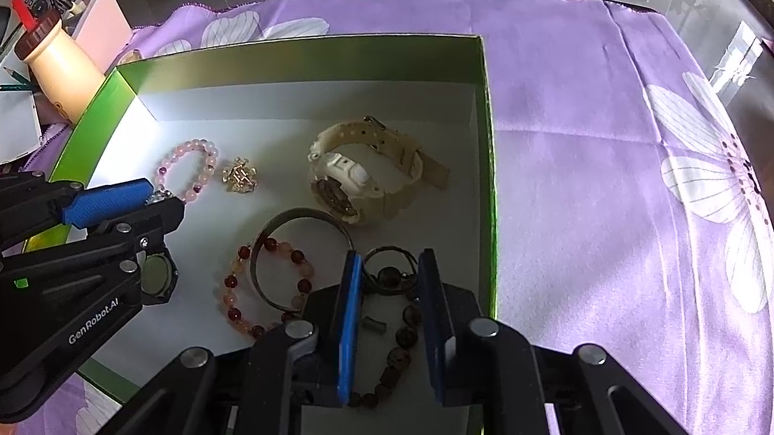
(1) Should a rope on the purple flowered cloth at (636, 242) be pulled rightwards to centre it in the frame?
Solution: No.
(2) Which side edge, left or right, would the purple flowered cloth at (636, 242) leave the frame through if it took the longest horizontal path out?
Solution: Left.
